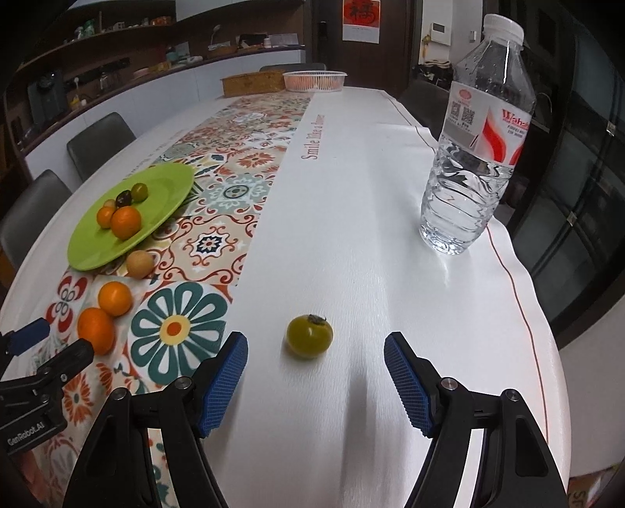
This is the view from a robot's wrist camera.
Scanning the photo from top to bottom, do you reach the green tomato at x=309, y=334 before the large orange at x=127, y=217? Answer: no
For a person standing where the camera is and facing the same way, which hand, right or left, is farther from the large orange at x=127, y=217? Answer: right
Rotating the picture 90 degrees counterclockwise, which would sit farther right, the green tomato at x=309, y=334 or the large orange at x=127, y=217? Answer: the green tomato
